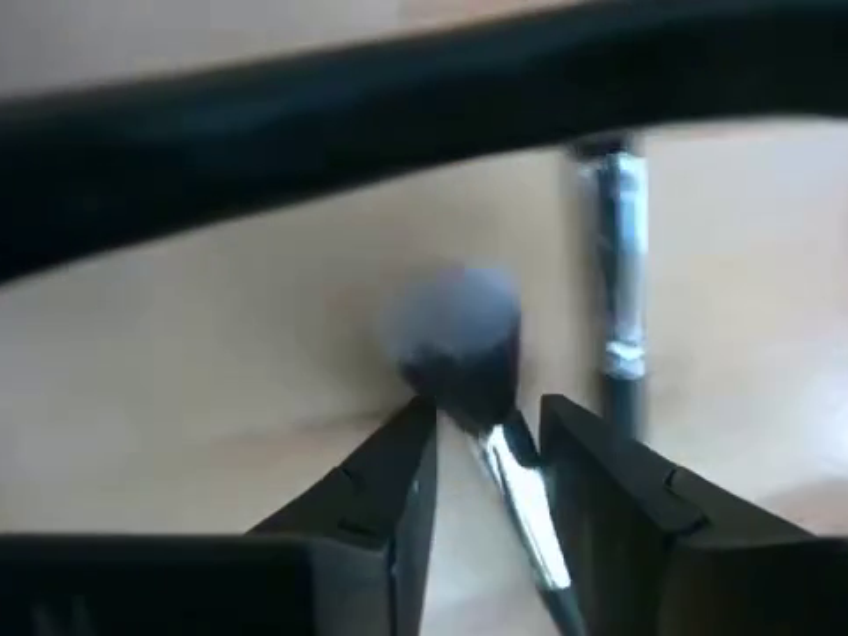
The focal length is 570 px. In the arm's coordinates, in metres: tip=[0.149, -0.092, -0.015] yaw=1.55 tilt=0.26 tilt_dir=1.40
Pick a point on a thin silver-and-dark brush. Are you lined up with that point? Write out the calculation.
Thin silver-and-dark brush: at (479, 382)
Spot straight below the gripper: (473, 391)
Gap right in the picture ~ 0.001 m
Gap up in the picture ~ 0.002 m
Picture right, in the arm's axes = (cos(yaw), sin(yaw)) = (cos(1.55), sin(1.55)) = (0.021, 1.000)
Picture up, in the arm's axes = (-sin(yaw), cos(yaw)) = (-1.000, 0.021)
Move = gap right * picture right + gap up * picture up = 0.001 * (0.021, 1.000) + 0.002 * (-1.000, 0.021) = (-0.002, 0.001) m
Goal = tip + move = (0.149, -0.092) + (-0.002, 0.001) = (0.147, -0.091) m
Length of the move = sqrt((-0.002)**2 + 0.001**2) = 0.002 m
Lined up (within 0.02 m)? 0.002 < 0.02, so yes
